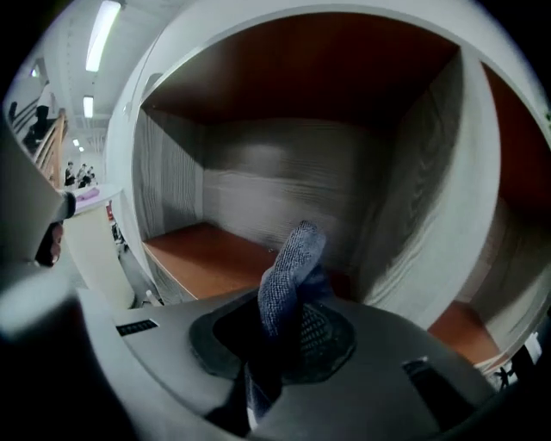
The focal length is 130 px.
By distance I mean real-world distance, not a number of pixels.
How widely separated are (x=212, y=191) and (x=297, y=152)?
0.571ft

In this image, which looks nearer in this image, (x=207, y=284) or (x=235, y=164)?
(x=207, y=284)

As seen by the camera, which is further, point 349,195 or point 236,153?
point 236,153

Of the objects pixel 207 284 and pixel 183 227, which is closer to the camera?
pixel 207 284

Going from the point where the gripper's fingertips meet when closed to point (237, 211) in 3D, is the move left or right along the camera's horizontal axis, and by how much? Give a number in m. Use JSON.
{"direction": "left", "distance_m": 0.062}

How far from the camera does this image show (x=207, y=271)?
14.5 cm

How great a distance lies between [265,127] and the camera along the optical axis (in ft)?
0.548

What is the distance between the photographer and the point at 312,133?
14.7cm

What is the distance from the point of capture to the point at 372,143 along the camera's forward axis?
123 mm

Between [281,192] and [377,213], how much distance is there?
0.418ft

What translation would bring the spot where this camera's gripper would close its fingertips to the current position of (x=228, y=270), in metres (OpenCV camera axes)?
(-0.054, 0.013, 0.047)

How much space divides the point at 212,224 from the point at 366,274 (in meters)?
0.275

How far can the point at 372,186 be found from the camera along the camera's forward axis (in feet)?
0.449

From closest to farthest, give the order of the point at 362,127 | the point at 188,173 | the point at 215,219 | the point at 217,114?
the point at 362,127, the point at 217,114, the point at 188,173, the point at 215,219

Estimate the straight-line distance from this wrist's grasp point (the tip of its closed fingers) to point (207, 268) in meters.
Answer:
0.092

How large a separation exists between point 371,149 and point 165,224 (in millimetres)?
329

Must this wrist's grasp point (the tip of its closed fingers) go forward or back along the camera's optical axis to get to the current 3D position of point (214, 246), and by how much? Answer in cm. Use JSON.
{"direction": "forward", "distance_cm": 8.9}

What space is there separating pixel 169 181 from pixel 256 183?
14.9 cm

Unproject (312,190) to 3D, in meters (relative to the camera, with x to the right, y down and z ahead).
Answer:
(0.048, -0.037, 0.167)

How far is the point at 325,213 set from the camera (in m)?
0.167

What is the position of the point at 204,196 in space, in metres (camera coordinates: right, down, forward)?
(-0.150, -0.046, 0.249)

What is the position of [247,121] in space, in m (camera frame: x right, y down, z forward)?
(-0.046, -0.154, 0.174)

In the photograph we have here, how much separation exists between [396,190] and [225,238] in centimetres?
24.6

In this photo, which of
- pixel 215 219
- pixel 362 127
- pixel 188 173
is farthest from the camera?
pixel 215 219

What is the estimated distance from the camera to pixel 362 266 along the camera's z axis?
137 mm

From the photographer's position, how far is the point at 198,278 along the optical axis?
131 millimetres

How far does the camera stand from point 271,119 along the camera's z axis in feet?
0.527
